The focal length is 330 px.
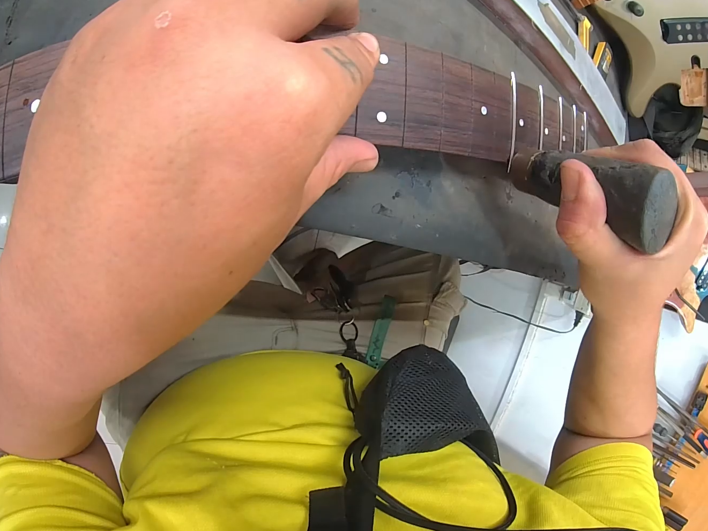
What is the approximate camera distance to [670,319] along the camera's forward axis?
468 mm

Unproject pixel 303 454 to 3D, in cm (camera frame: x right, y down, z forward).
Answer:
(-4.0, 13.9, 21.4)

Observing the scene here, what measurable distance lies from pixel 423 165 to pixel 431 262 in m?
0.36

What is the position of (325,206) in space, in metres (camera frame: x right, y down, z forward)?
(-0.014, -0.029, 0.162)

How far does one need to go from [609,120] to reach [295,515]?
471mm

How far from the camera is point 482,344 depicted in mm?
922

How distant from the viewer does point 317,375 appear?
31.3 centimetres

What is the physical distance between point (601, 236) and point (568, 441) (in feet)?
0.94

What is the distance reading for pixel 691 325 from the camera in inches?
15.61

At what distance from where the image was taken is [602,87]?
24.7 centimetres

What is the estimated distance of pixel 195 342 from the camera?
1.042ft

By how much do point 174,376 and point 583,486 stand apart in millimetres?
412

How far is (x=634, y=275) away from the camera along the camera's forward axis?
12.2 cm

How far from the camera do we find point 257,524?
13.2cm

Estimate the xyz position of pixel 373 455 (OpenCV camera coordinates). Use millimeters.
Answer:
(11, 128, 196)

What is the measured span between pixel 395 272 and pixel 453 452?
314 mm

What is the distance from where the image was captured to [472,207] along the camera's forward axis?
213 mm

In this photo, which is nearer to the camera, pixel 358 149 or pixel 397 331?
pixel 358 149

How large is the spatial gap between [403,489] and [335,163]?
206 millimetres
